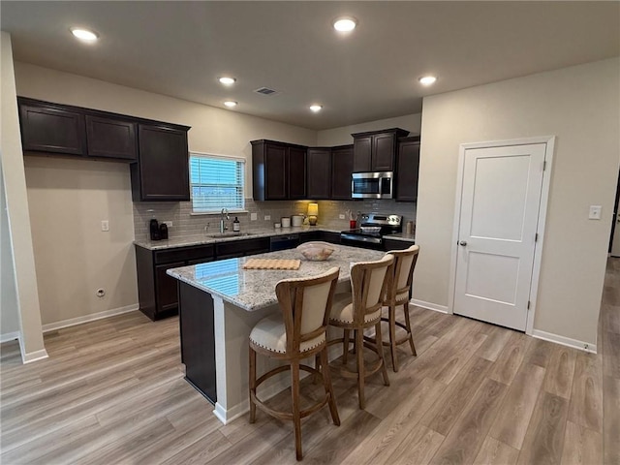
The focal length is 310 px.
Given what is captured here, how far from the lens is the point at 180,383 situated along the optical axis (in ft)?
8.07

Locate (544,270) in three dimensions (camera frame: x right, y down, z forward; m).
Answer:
(2.45, 0.40, 3.23)

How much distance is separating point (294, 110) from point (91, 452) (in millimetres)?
4360

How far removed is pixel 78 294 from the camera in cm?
354

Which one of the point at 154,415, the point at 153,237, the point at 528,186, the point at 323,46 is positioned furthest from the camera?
the point at 153,237

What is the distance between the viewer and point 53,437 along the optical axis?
191 cm

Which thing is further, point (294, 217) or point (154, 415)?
point (294, 217)

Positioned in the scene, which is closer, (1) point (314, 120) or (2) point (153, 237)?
(2) point (153, 237)

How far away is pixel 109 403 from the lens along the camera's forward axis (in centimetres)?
222

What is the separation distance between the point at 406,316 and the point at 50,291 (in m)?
3.74

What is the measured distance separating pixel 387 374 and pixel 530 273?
205 cm

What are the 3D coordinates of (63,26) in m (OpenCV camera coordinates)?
(-1.86, -1.55, 2.33)

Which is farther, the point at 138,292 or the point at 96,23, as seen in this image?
the point at 138,292

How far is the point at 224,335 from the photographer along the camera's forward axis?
1.99m

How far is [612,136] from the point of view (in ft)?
9.16

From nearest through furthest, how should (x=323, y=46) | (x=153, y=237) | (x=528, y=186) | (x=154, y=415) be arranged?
(x=154, y=415) → (x=323, y=46) → (x=528, y=186) → (x=153, y=237)

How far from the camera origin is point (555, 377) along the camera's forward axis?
8.48 ft

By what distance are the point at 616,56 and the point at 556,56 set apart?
52 centimetres

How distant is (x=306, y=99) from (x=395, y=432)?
373 cm

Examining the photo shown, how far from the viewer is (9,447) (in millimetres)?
1834

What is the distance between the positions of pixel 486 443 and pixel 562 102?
3.09m

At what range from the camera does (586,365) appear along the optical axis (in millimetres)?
2768

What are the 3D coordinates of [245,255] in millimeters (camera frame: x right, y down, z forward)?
(-918, 324, 4418)
